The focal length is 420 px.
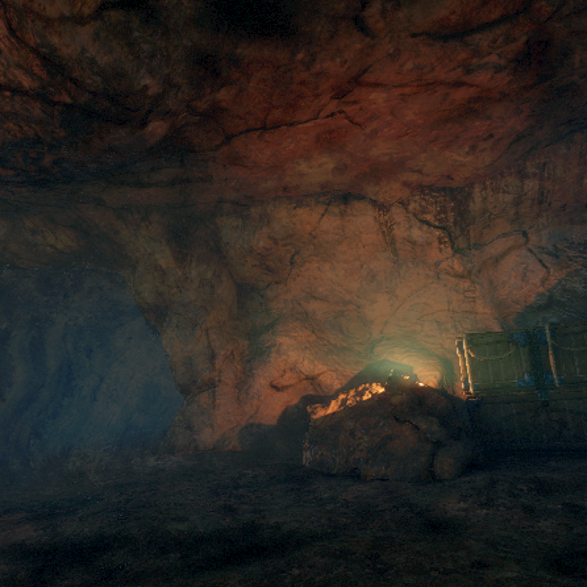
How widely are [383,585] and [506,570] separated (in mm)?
797

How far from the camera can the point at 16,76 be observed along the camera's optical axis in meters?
4.29

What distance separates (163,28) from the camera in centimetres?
416

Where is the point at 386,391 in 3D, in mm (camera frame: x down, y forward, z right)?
(1703, 7128, 1587)

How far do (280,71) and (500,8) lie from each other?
2.29 meters

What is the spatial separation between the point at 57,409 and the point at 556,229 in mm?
17164

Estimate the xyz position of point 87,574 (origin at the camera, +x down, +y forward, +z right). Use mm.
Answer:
(2449, 3431, -1795)

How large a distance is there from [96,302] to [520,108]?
42.5 feet

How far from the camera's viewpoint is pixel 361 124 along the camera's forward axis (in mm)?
6458

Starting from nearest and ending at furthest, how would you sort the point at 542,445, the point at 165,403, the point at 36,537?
the point at 36,537
the point at 542,445
the point at 165,403

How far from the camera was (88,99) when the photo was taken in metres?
4.50

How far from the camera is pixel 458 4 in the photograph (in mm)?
4492

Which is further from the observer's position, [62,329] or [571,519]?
[62,329]

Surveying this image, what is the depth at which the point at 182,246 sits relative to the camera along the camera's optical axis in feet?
30.2

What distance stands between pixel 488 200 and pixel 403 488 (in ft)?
20.4

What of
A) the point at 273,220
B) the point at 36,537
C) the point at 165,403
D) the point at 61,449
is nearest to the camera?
the point at 36,537

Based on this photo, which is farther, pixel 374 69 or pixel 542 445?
pixel 542 445

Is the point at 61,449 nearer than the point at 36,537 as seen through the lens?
No

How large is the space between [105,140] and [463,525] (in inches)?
220

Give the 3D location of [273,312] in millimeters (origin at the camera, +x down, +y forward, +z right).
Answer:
(497, 10178, -501)

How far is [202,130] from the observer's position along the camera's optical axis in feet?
20.0

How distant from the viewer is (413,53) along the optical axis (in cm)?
502

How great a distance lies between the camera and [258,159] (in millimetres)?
7095
